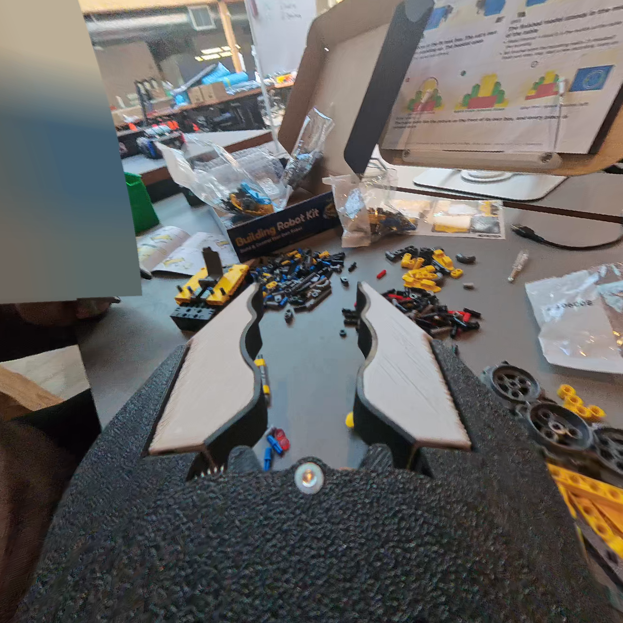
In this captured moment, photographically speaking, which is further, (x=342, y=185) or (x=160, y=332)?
(x=342, y=185)

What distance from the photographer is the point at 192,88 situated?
9.369ft

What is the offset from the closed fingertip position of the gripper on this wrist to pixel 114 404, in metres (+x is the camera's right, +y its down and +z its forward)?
(-0.197, 0.107, 0.109)

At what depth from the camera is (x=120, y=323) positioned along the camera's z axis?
0.360 meters

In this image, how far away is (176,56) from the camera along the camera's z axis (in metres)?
4.427

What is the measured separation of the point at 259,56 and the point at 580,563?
365.3cm

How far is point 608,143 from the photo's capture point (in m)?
0.310

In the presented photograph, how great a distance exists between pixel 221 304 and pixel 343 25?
572 mm

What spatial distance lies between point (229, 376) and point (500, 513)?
70mm

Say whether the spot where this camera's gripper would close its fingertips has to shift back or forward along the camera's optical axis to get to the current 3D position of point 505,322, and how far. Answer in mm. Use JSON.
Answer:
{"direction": "forward", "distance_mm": 99}

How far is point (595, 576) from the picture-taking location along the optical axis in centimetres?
13.0

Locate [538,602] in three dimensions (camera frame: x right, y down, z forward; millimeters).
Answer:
(33, 42, 38)

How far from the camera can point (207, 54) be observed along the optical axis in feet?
15.075

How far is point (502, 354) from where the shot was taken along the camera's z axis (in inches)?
8.98

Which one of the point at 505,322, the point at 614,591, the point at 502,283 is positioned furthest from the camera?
the point at 502,283

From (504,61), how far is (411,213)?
21.8 cm

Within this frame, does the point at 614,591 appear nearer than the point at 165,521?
No

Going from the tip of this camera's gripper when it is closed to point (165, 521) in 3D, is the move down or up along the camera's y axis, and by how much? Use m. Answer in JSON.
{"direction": "down", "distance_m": 0.051}

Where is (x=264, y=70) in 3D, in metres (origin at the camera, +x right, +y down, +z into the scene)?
(-0.483, -2.463, 2.672)

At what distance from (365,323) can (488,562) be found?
0.071 meters

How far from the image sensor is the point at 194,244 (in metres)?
0.479

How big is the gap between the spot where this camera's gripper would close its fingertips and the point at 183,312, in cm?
22.1

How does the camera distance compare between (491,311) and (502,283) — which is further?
(502,283)

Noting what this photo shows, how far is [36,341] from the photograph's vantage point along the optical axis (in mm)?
365

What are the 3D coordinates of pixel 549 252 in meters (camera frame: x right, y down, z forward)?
(0.286, -0.070, 0.314)

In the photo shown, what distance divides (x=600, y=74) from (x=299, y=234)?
1.340ft

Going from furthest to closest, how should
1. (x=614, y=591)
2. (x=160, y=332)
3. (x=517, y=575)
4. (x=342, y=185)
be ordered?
(x=342, y=185) → (x=160, y=332) → (x=614, y=591) → (x=517, y=575)
